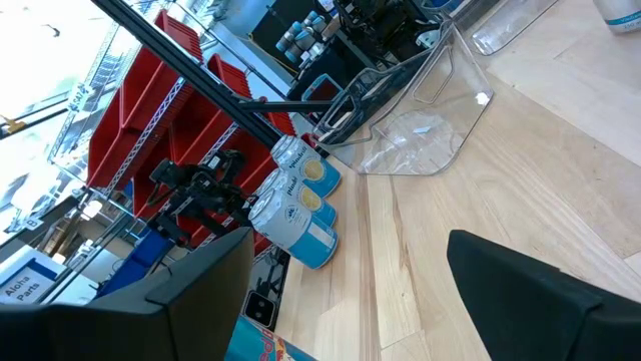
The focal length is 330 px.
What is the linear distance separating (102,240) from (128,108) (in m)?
1.960

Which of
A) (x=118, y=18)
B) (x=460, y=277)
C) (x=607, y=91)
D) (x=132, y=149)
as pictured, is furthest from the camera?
(x=132, y=149)

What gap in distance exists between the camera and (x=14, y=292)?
2225mm

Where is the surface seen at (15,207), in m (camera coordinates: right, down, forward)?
(-3.299, 0.269, 3.462)

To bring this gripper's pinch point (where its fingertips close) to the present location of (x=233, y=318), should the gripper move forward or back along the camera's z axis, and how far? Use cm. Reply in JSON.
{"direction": "back", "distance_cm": 2.0}

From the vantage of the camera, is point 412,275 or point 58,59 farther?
point 58,59

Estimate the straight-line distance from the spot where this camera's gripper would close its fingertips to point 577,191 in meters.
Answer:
0.222

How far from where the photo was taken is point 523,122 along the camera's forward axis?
1.080 ft

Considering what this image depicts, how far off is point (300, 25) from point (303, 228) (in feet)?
10.574

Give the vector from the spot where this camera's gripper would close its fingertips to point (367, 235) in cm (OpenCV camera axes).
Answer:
(4.9, 5.0, 31.3)

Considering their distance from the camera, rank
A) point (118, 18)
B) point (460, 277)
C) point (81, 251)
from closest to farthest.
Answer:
point (460, 277) → point (118, 18) → point (81, 251)

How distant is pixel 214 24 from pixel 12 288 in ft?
10.025

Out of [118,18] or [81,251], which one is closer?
[118,18]

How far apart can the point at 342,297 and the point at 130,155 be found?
6.000ft

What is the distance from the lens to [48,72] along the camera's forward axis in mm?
3442

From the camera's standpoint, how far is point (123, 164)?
6.023 ft

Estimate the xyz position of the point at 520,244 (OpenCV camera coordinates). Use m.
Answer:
(0.152, 0.047, 0.246)

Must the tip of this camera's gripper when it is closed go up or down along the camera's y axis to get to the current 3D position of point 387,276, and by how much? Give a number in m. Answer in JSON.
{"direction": "down", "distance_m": 0.080}

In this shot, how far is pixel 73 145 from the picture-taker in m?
3.579

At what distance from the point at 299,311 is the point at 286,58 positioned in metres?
3.355

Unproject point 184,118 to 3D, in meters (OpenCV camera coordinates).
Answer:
(-0.756, -0.349, 1.786)

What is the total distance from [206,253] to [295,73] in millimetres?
3575

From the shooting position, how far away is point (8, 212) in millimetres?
3421

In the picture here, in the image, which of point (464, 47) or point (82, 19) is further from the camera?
point (82, 19)

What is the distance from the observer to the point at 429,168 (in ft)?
1.341

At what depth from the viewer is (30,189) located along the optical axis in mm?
3537

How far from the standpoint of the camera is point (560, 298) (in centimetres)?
6.3
